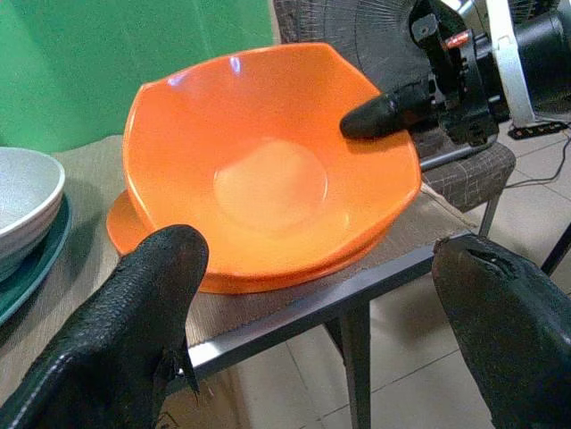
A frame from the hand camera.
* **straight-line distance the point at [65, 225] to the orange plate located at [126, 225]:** 3.9 centimetres.
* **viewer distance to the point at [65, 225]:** 25.3 centimetres.
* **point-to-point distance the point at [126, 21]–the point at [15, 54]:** 11.0 centimetres.
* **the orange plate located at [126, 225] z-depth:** 26.9 centimetres.
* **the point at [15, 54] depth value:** 36.0 centimetres.
